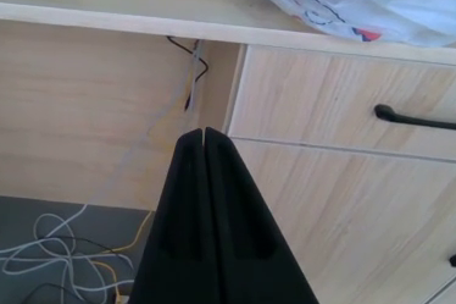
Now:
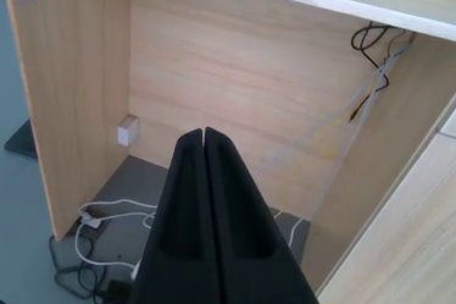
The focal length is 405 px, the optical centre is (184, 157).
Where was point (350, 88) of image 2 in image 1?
[177, 77]
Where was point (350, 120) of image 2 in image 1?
[185, 109]
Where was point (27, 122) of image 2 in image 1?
out of view
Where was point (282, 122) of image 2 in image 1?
[123, 125]
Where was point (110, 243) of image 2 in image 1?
out of view
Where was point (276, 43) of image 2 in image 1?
[86, 44]
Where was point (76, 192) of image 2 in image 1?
out of view
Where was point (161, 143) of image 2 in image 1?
[5, 174]
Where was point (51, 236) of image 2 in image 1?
out of view
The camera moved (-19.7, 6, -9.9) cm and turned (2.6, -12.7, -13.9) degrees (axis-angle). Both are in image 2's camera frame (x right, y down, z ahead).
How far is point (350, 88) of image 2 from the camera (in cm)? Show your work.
Match in image 1: (177, 77)
Lens distortion: small
Without the rotation = (177, 77) rotated by (-2.6, 12.7, 13.9) degrees = (285, 106)
Disparity in x = 285 - 350 = -65 px
Pixels from centre = 285 - 184 = 101 px
Depth = (focal length * move right - pixels from centre * move ahead) / disparity = (405 * (-19.7) - 101 * (-9.9)) / (-65) = (-7978.5 - (-999.9)) / (-65) = -6978.6 / (-65) = 107.4 cm
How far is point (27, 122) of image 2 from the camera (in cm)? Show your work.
Match in image 1: out of view, so can't triangulate
Depth by eye ~ 162.1 cm
